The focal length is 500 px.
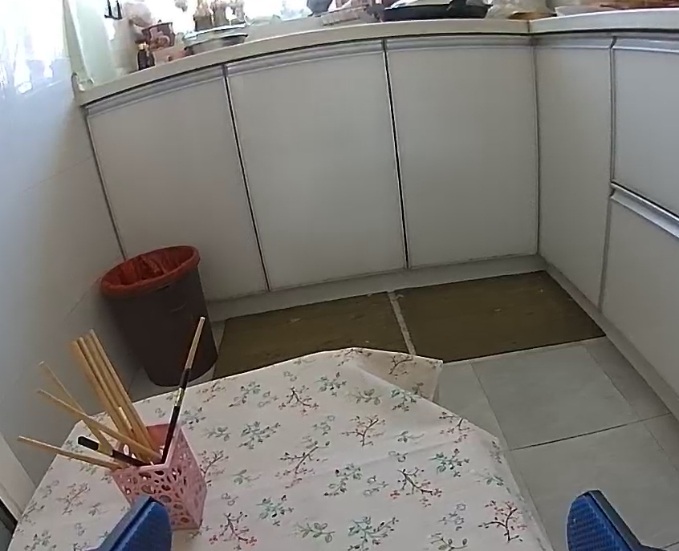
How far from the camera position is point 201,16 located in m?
1.61

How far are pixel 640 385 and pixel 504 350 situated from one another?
0.34m

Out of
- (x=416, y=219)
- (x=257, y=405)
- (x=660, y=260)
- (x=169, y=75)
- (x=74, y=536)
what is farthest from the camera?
(x=416, y=219)

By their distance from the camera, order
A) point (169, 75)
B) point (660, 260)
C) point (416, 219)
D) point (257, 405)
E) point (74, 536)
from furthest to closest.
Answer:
1. point (416, 219)
2. point (169, 75)
3. point (660, 260)
4. point (257, 405)
5. point (74, 536)

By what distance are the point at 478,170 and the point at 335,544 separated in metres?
1.11

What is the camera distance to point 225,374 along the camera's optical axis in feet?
4.02

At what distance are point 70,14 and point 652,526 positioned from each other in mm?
1738

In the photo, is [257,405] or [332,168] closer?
[257,405]

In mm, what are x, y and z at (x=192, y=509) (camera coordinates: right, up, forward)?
(-164, -246, 475)

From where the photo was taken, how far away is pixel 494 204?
1358mm

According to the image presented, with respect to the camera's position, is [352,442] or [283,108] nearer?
[352,442]

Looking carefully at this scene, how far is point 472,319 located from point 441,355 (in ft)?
0.60

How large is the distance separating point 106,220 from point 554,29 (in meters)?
1.25

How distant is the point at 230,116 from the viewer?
4.008ft

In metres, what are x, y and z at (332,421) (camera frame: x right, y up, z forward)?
(-0.010, -0.184, 0.609)

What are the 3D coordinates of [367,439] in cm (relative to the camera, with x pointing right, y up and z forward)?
(3.4, -19.7, 57.4)

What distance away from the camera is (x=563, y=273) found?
1270mm

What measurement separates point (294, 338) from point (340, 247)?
11.22 inches

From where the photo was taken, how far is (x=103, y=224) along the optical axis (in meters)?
1.25

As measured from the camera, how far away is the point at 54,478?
0.58 meters

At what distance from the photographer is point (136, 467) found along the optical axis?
0.43 m

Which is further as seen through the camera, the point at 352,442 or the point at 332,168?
the point at 332,168

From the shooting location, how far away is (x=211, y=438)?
0.61 meters
